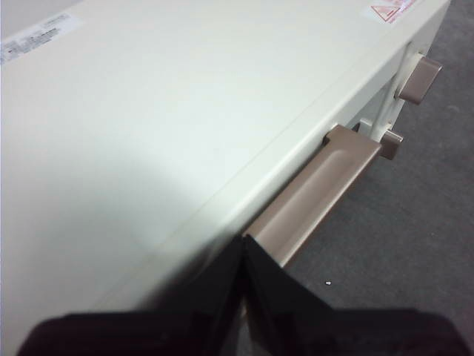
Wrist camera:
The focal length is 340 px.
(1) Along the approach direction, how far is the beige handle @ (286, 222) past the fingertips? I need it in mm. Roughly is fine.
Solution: 30
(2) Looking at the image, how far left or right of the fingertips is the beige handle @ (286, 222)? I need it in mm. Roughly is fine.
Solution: 19 to the right
